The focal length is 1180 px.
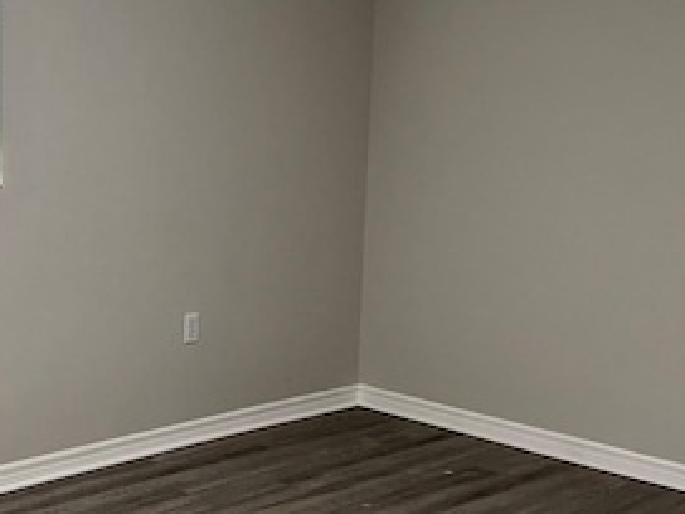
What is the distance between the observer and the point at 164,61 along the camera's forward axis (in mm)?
4313

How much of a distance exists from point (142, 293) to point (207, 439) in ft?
2.31

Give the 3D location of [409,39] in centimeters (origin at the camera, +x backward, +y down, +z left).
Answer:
(-504, -91, -27)

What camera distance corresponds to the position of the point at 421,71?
16.5 feet

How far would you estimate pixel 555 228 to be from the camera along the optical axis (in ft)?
15.3

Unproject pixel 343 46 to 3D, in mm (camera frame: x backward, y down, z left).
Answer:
(-5027, -885, 1)

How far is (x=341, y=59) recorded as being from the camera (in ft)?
16.5

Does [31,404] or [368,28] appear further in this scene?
[368,28]

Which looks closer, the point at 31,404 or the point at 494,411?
the point at 31,404

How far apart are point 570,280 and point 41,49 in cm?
217

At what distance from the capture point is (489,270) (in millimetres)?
4887

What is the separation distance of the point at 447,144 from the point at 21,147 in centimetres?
185

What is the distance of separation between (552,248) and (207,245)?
1337 mm

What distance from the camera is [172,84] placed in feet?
14.3

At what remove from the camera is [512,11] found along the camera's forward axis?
472 centimetres

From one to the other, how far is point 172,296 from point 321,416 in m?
1.01

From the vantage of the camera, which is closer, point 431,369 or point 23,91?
point 23,91

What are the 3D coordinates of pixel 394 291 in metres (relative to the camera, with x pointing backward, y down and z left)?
(-5.21, 0.15, -0.22)

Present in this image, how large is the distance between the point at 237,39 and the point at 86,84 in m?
0.75

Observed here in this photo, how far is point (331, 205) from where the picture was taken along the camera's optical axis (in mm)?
5084

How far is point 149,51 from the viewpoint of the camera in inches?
167
